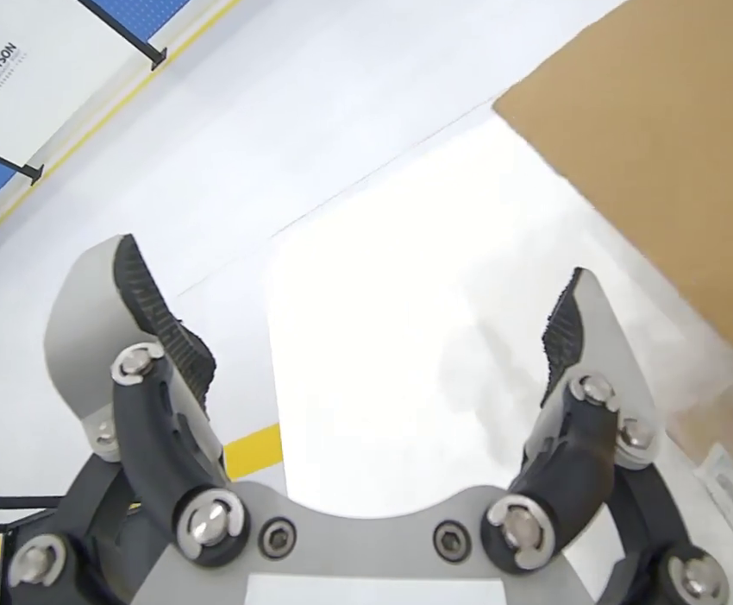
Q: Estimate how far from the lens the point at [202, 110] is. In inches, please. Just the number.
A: 73
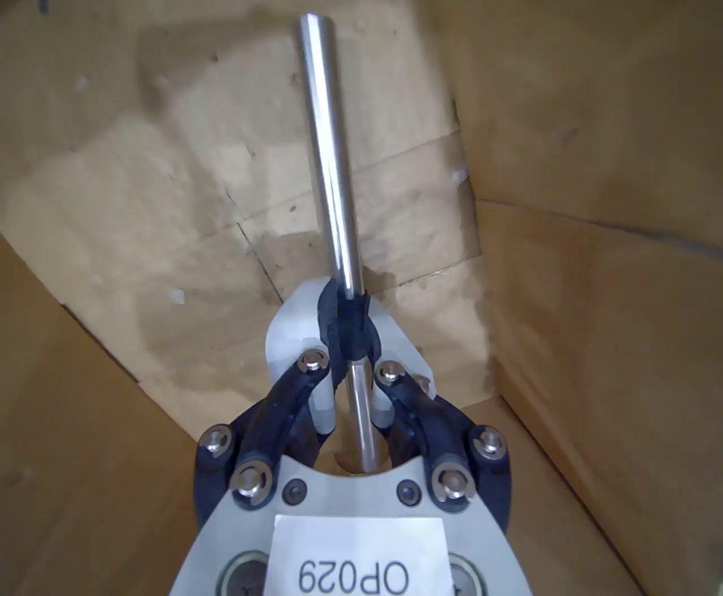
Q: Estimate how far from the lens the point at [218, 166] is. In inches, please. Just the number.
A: 19
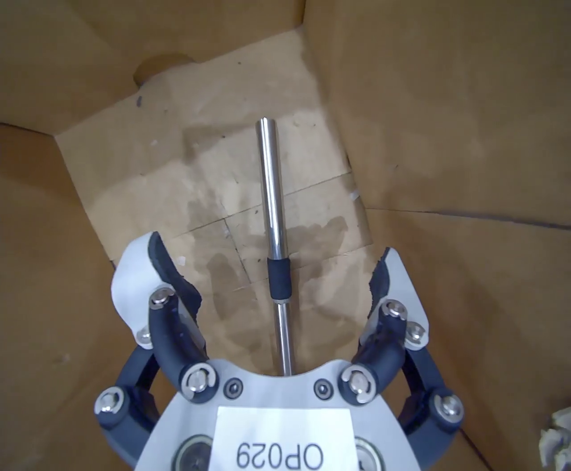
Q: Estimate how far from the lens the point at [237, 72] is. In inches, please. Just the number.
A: 19
